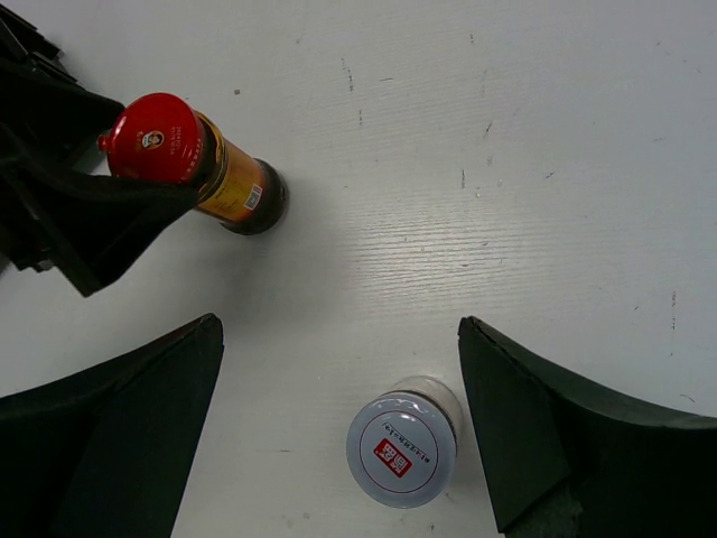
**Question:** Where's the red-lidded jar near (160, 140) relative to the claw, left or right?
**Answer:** For the red-lidded jar near (160, 140), it's left.

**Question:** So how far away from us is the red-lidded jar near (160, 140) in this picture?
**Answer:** The red-lidded jar near (160, 140) sits about 10.3 inches away.

